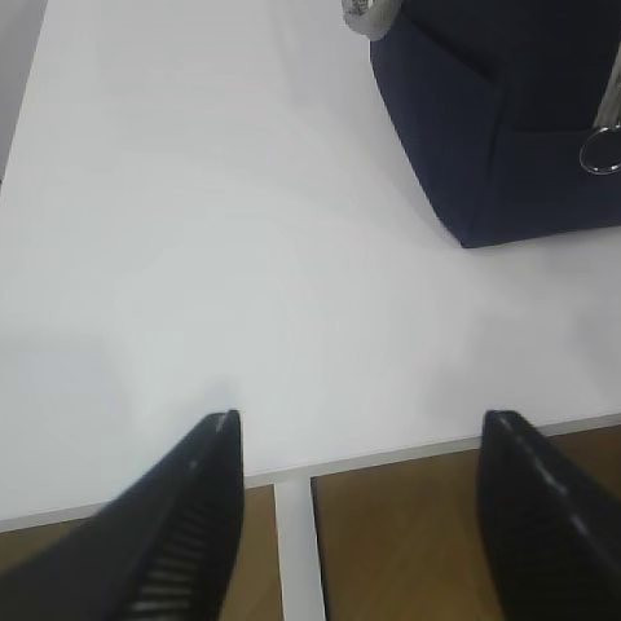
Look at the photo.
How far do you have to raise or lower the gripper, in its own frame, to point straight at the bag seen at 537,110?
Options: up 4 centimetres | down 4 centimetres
up 4 centimetres
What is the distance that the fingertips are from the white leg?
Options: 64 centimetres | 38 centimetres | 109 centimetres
38 centimetres
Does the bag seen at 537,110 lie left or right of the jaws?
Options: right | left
right
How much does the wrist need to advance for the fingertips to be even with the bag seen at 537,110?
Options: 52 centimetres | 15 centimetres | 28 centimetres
28 centimetres
